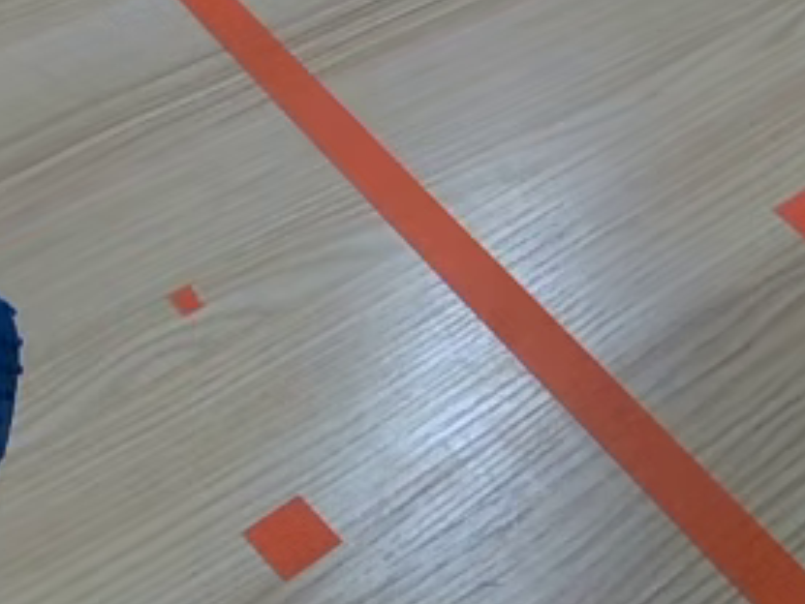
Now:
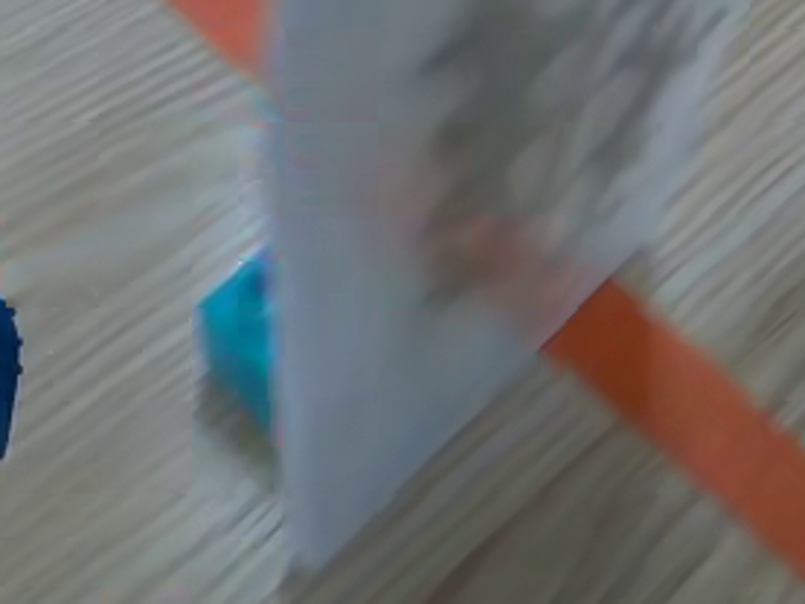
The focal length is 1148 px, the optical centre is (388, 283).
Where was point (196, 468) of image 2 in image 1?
[330, 400]
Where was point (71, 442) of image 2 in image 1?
[268, 382]
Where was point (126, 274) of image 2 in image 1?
[301, 303]
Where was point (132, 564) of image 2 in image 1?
[295, 440]
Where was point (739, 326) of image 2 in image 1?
[628, 358]
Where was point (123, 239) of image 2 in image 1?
[300, 285]
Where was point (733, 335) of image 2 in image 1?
[624, 362]
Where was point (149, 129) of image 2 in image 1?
[318, 229]
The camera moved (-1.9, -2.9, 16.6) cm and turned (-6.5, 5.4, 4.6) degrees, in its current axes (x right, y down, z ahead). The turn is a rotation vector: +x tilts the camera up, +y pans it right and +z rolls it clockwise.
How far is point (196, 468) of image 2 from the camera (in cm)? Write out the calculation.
Match in image 1: (330, 400)
Lens distortion: small
Without the rotation = (330, 400) rotated by (6.5, -5.4, -4.6) degrees = (226, 279)
Parallax in y = 279 - 468 = -189 px
Pixels from centre = 279 - 283 = -4 px
Depth = (focal length · move down - pixels from centre · move ahead) / parallax = (1148 · (-2.9) - (-4) · 16.6) / (-189) = (-3329.2 - (-66.4)) / (-189) = -3262.8 / (-189) = 17.3 cm
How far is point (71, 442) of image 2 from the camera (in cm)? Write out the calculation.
Match in image 1: (268, 382)
Lens distortion: small
Without the rotation = (268, 382) rotated by (6.5, -5.4, -4.6) degrees = (161, 266)
Parallax in y = 266 - 442 = -176 px
Pixels from centre = 266 - 283 = -17 px
Depth = (focal length · move down - pixels from centre · move ahead) / parallax = (1148 · (-2.9) - (-17) · 16.6) / (-176) = (-3329.2 - (-282.2)) / (-176) = -3047 / (-176) = 17.3 cm
